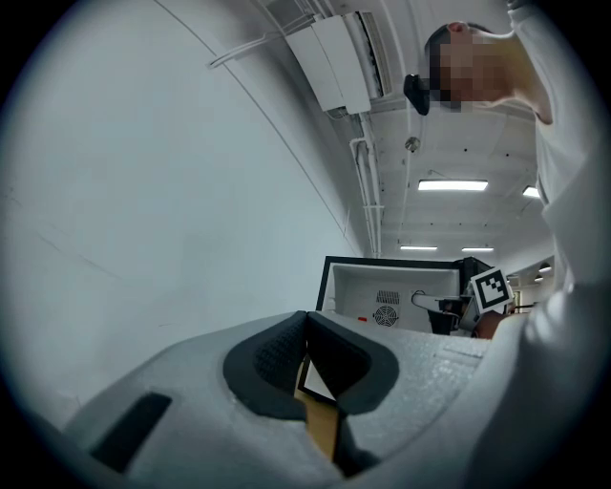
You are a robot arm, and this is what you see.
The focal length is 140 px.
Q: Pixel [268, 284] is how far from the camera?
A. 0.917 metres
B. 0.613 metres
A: A
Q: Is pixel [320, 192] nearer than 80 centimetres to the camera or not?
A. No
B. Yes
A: A
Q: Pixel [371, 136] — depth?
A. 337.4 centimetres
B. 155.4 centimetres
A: B
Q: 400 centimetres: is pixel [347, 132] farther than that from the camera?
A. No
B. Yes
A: A
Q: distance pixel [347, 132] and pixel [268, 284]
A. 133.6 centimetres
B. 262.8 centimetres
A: B
